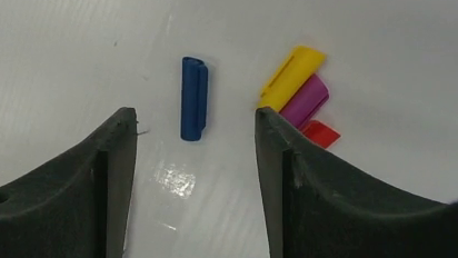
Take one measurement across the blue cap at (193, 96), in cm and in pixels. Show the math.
Real size ~ 4.2 cm
Endpoints: (192, 140), (195, 58)
Size in the image = sqrt((195 - 192)**2 + (140 - 58)**2) = 82 px
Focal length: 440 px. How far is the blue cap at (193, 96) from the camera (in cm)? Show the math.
Depth = focal length * real size / size in the image = 440 * 4.2 / 82 = 22.5 cm
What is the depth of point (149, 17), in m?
0.224
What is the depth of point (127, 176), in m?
0.129
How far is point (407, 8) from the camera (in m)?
0.210
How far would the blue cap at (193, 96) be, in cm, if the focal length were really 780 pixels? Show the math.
Depth = focal length * real size / size in the image = 780 * 4.2 / 82 = 40.0 cm
